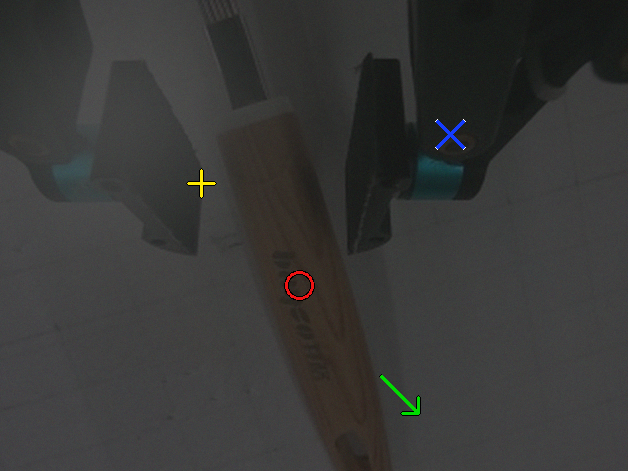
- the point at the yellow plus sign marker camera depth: 98mm
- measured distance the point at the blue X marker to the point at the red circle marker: 57mm
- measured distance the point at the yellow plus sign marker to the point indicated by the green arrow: 102mm
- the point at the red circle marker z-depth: 106mm
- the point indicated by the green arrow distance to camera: 140mm
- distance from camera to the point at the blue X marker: 61mm
